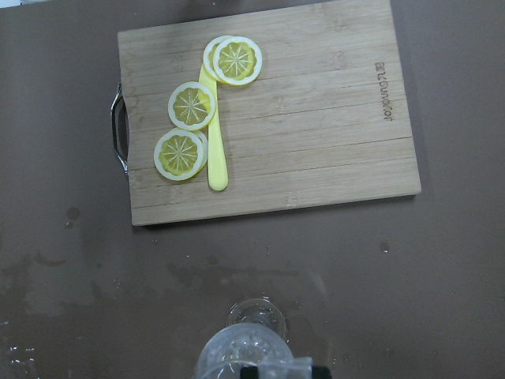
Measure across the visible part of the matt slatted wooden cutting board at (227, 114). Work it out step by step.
Actual size ≈ 32.1 cm
Opposite edges: (129, 126), (405, 94)
Size in the image = √((405 - 129)² + (126 - 94)²) = 278 px
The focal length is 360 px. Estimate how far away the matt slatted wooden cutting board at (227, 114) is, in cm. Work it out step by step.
Distance from the camera = focal length × actual size / size in the image = 360 × 32.1 / 278 = 41.6 cm
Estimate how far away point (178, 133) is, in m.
0.421
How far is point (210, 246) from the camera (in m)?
0.429
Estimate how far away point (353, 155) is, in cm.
41.2
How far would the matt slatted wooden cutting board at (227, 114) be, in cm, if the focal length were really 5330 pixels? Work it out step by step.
Distance from the camera = focal length × actual size / size in the image = 5330 × 32.1 / 278 = 615.4 cm
